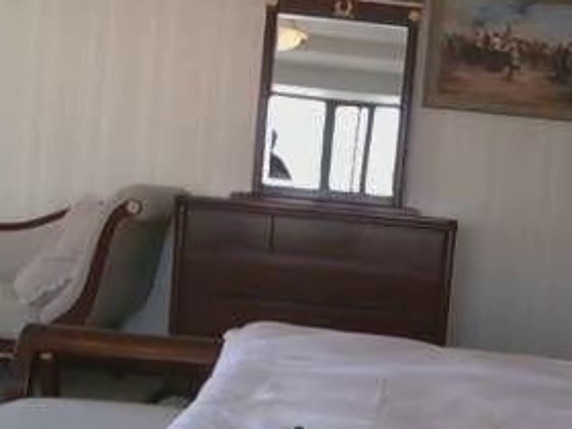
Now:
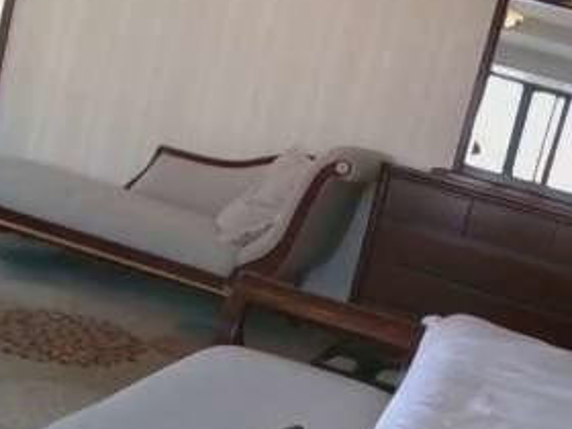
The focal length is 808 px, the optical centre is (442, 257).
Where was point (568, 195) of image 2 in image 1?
[368, 196]
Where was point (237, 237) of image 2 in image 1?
[37, 298]
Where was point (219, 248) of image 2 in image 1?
[19, 312]
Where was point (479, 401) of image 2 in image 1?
[262, 390]
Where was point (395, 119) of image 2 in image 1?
[185, 152]
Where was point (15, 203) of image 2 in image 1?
out of view
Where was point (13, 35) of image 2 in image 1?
out of view
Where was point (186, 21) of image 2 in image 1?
out of view
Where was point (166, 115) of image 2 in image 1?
out of view
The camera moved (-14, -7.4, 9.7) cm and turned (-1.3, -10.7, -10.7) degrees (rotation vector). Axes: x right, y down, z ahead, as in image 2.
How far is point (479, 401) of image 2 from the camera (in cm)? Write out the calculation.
Match in image 1: (262, 390)
Lens distortion: small
Without the rotation = (262, 390) rotated by (1.3, 10.7, 10.7) degrees = (396, 347)
Disparity in x = 396 - 479 = -83 px
Pixels from centre = 396 - 442 = -46 px
Depth = (focal length * move right - pixels from centre * move ahead) / disparity = (808 * (-14) - (-46) * 9.7) / (-83) = (-11312 - (-446.2)) / (-83) = -10865.8 / (-83) = 130.9 cm
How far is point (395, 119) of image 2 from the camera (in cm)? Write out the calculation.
Match in image 1: (185, 152)
Lens distortion: small
Without the rotation = (185, 152) rotated by (1.3, 10.7, 10.7) degrees = (367, 107)
Disparity in x = 367 - 395 = -28 px
Pixels from centre = 367 - 442 = -75 px
Depth = (focal length * move right - pixels from centre * move ahead) / disparity = (808 * (-14) - (-75) * 9.7) / (-28) = (-11312 - (-727.5)) / (-28) = -10584.5 / (-28) = 378.0 cm
